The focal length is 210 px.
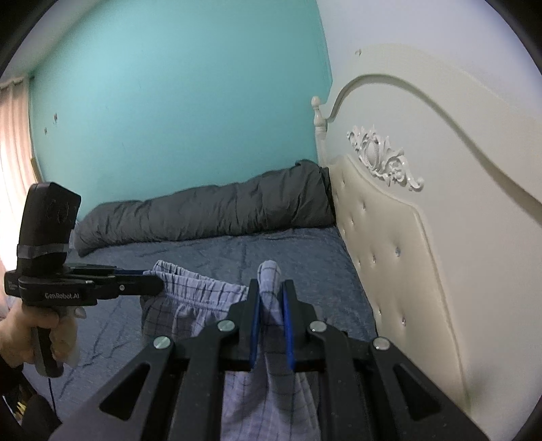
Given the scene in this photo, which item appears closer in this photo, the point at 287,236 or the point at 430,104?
the point at 430,104

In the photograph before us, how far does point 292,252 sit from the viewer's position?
2.613 ft

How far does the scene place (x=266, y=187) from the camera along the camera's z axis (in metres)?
0.890

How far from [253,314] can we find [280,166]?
114.3 cm

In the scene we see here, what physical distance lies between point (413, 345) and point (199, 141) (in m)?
1.269

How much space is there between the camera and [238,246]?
905 mm

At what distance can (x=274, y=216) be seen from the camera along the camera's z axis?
866 mm

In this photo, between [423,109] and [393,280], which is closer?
[423,109]

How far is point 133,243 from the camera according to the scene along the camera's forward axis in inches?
40.89

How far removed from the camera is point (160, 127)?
1.013 m

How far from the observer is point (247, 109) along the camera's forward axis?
97.2cm

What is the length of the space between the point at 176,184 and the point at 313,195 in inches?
34.68

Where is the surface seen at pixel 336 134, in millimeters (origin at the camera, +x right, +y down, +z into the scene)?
(236, -369, 686)

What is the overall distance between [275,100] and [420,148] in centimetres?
93.6

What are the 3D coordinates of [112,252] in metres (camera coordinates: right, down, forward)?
(-0.949, 0.105, 0.989)

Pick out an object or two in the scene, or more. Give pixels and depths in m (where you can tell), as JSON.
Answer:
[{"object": "dark grey duvet roll", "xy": [210, 210], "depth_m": 0.963}, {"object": "shorts", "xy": [203, 299]}, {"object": "cream tufted headboard", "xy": [400, 265], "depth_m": 0.334}]

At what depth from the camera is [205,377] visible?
0.049 metres

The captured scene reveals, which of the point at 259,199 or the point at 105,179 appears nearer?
the point at 259,199
